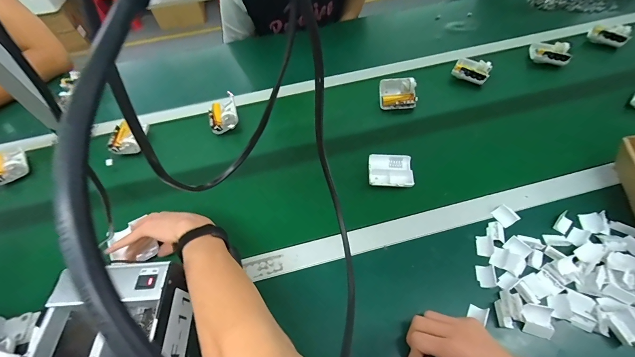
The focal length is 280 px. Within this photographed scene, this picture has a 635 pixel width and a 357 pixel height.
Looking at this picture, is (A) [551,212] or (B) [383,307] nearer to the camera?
(B) [383,307]

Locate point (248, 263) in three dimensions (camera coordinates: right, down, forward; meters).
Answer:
(-0.112, 0.138, 0.452)

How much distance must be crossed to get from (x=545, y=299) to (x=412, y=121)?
0.428 metres

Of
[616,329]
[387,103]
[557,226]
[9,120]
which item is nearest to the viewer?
[616,329]

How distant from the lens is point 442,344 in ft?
1.074

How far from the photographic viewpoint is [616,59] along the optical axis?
2.271 feet

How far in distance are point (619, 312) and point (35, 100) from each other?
41.20 inches

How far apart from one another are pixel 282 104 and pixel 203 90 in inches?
25.14

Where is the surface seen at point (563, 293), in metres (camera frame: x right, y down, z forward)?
(0.340, 0.159, 0.387)

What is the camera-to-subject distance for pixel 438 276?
16.71 inches

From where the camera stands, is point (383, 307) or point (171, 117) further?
point (171, 117)

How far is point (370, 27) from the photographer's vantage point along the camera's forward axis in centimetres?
95.7

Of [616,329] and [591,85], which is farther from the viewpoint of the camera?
[591,85]

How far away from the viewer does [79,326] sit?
33.7cm

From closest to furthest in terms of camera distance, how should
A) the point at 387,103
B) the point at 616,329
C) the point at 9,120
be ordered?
1. the point at 616,329
2. the point at 387,103
3. the point at 9,120

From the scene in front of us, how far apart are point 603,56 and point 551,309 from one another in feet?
2.335

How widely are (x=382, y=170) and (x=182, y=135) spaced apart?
461 mm

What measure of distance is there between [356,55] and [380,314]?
948mm

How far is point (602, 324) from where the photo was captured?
0.365m

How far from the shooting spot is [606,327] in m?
0.363

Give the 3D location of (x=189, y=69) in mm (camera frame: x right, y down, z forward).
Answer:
(-504, -429, 1100)

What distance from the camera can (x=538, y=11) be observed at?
2.833 ft

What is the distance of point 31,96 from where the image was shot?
0.559 metres
